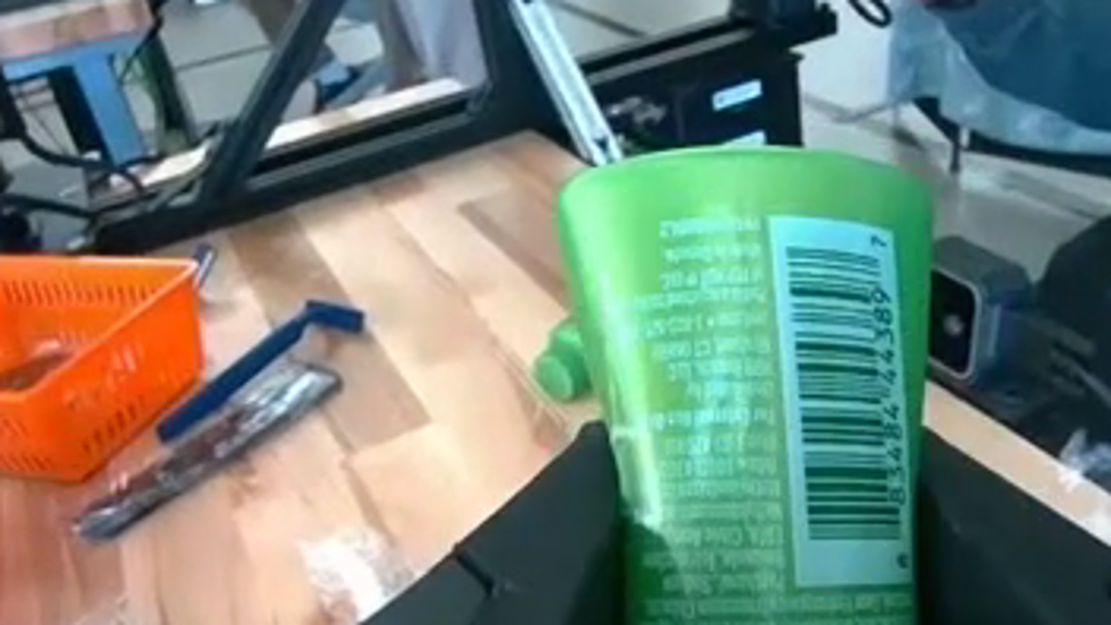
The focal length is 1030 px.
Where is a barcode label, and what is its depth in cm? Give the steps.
Location: (831, 257)
Opposite edges: (831, 221), (857, 583)
Span in pixels = √((857 - 831)² + (583 - 221)²) = 363 px
Physical span ≈ 3.2 cm
Distance = focal length × physical span / span in pixels = 1030 × 3.2 / 363 = 9.1 cm
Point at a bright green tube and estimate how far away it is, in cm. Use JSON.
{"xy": [746, 254], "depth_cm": 9.0}
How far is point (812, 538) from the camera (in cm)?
8.3
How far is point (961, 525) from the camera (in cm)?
8.2
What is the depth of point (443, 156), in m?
0.822
